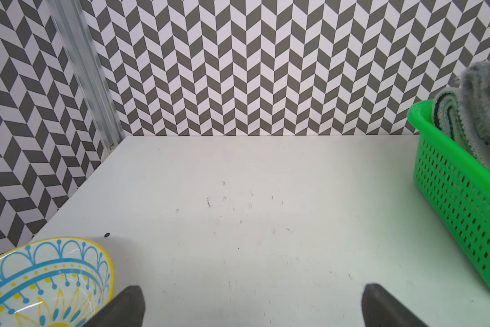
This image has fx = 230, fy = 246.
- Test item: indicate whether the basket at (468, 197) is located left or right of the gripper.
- right
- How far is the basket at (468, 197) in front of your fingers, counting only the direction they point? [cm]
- 11.6 cm
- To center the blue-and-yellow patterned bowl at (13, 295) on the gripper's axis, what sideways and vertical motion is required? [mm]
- 184 mm left, 102 mm down
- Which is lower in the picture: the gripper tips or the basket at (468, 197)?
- the gripper tips
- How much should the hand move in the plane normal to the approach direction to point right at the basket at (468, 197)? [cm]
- 23.4 cm right, 5.1 cm down
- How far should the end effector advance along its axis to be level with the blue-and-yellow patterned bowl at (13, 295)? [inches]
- 2.3 in
